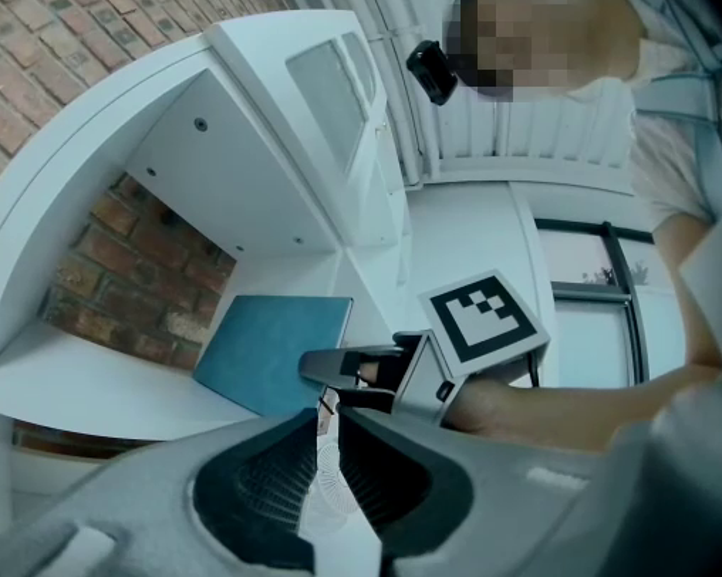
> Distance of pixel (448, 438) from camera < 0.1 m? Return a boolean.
True
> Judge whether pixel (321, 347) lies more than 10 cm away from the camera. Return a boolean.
True
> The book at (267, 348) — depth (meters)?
Estimated at 0.227 m.
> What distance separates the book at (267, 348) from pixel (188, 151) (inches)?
Best guess: 9.4 in.
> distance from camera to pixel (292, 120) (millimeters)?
It's about 170 mm away.
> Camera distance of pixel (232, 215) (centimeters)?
Looks like 25.9 cm.
